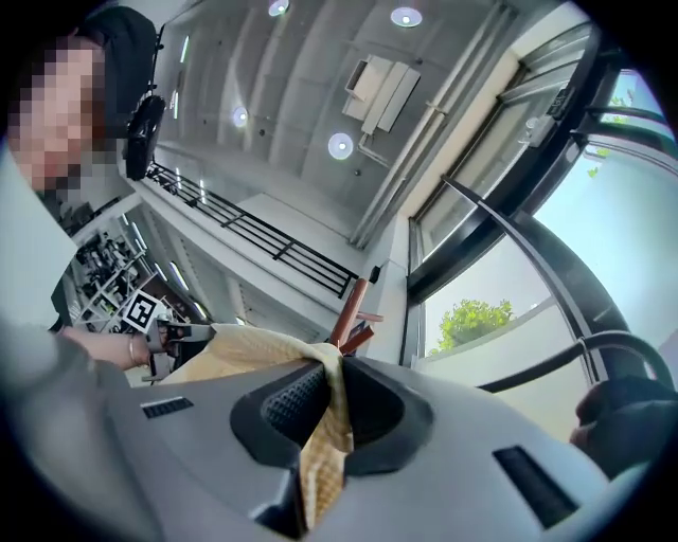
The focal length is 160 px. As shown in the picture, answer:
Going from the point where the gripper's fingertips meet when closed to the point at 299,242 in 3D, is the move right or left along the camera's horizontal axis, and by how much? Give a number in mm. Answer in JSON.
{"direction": "left", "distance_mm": 746}

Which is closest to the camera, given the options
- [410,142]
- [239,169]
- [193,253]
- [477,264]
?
[477,264]

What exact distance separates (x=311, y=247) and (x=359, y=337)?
314.2cm

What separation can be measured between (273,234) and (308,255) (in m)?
0.839

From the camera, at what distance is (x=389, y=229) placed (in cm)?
269.2

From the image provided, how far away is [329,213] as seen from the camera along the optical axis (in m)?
4.141

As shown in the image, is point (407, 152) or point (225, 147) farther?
point (225, 147)

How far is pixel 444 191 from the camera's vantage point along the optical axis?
229.3 centimetres

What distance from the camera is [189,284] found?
3.764m

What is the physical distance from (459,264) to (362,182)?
3.698m

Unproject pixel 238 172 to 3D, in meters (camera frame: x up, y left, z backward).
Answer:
(3.034, 2.865, -3.696)

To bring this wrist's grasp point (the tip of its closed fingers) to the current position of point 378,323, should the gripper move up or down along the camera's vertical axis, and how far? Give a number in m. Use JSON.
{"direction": "down", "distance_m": 0.275}

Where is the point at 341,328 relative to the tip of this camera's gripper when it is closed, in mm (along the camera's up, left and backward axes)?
(-42, -13, -179)

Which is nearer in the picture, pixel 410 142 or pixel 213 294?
pixel 410 142

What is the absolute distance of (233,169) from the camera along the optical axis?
3662mm

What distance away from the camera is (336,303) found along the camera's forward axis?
2.230 m

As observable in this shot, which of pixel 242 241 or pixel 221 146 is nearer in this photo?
pixel 242 241

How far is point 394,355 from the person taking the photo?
0.971 meters

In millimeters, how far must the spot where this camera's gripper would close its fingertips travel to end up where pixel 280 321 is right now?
3373

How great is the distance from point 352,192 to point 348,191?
12.7 centimetres

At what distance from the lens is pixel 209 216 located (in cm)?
262.3

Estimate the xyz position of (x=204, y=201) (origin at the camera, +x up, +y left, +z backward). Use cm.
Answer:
(176.0, 310.6, -289.2)

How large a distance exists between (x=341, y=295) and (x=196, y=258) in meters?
3.448

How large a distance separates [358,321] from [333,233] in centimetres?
287.2

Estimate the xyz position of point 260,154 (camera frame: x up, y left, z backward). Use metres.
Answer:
(4.073, 2.582, -4.216)

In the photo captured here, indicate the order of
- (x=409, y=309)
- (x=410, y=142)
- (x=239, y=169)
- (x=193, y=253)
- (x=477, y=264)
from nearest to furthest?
1. (x=477, y=264)
2. (x=409, y=309)
3. (x=410, y=142)
4. (x=193, y=253)
5. (x=239, y=169)

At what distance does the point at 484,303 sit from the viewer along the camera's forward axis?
715 millimetres
